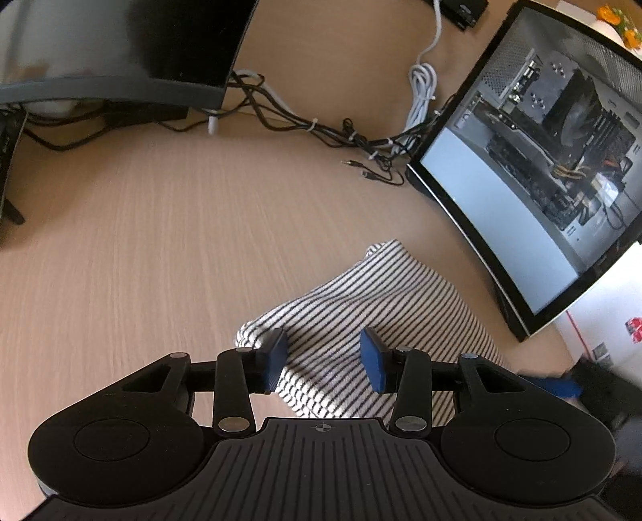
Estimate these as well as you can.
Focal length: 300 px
Query: What distance separates the monitor @ (120, 48) from the camera?
Result: ~0.135 m
Query: Tell me the distance from the viewpoint to the desk @ (140, 240).
Result: ~0.203 m
Query: what is distance of the spot at pixel (447, 271) to the camera
Result: ~0.363 m
Query: how far apart the desk @ (140, 240) and the monitor @ (120, 48)
Result: ~0.151 m
Query: From this vantage point, how far off is the spot at pixel (157, 284)?
Result: ~0.189 m
